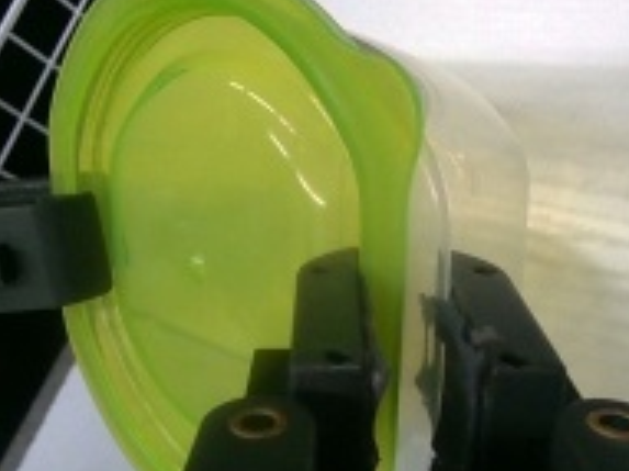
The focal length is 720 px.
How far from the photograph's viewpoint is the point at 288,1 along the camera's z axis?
11.4 centimetres

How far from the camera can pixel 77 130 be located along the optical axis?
17.6 centimetres

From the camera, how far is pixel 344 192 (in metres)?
0.134

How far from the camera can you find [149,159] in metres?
0.173

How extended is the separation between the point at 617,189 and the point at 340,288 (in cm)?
29.3

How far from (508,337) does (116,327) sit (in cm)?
12.6

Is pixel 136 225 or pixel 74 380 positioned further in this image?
pixel 74 380

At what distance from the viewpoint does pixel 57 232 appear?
153mm

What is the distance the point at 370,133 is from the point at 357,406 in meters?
0.047

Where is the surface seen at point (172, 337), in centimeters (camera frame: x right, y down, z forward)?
(-3.4, 2.5, 17.4)

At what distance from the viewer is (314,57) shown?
0.361 feet

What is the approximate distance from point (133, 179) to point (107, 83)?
0.075ft

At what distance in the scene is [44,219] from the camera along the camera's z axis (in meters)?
0.150

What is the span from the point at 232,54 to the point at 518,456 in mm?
104

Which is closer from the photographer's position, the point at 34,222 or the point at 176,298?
the point at 34,222

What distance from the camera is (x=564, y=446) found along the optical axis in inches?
2.73

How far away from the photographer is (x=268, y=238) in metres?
0.154

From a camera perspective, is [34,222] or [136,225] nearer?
[34,222]

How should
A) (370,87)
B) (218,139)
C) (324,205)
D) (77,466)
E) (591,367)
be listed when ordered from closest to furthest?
1. (370,87)
2. (324,205)
3. (218,139)
4. (591,367)
5. (77,466)

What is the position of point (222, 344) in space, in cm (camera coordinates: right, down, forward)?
(-2.1, 2.5, 16.6)

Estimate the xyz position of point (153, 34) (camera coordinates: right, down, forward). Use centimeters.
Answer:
(-3.6, -4.4, 16.2)

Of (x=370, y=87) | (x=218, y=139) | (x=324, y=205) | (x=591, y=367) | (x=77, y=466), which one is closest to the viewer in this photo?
(x=370, y=87)
